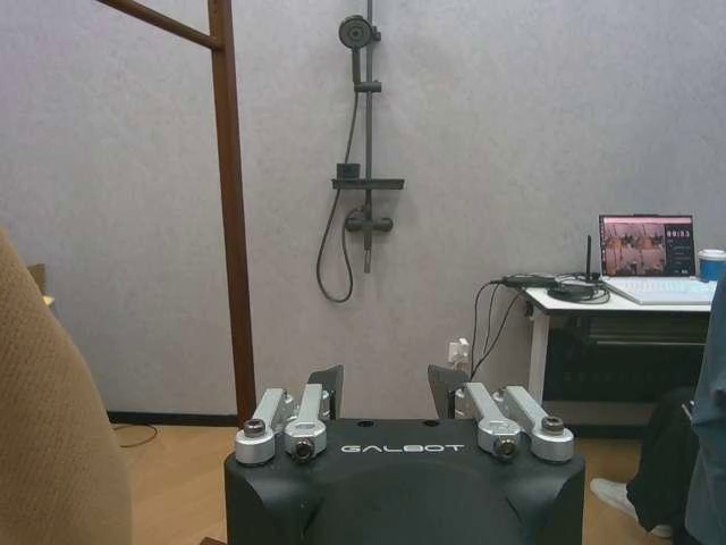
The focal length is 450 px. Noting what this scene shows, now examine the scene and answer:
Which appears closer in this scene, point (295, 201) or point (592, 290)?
point (592, 290)

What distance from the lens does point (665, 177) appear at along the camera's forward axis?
69.18 inches

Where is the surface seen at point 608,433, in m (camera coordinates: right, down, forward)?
(1.093, 0.699, 1.991)

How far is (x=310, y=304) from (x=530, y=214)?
995mm

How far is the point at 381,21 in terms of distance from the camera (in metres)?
1.701

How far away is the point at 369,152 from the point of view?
1.745 meters

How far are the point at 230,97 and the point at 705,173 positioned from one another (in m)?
1.807

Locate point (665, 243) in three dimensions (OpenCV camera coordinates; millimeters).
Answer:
(1097, -125, 1620)

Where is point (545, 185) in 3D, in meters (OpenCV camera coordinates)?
(0.722, -0.371, 1.790)

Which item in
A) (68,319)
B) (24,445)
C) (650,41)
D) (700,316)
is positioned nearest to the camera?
(24,445)

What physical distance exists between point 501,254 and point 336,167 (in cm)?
77.3

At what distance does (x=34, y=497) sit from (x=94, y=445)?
0.050 meters

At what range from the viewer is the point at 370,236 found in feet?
5.842

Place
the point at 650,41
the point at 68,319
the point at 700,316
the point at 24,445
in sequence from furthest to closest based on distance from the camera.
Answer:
the point at 68,319, the point at 650,41, the point at 700,316, the point at 24,445

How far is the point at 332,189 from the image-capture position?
1.837 meters

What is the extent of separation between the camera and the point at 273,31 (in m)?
1.730

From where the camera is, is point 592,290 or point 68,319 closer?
point 592,290

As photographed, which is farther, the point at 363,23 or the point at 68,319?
the point at 68,319

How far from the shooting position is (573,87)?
171.1 centimetres

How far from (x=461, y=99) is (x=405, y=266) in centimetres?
69.7

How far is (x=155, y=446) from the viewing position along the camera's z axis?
6.292 feet

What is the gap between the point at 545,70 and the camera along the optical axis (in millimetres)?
1705

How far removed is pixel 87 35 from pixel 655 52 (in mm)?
2214
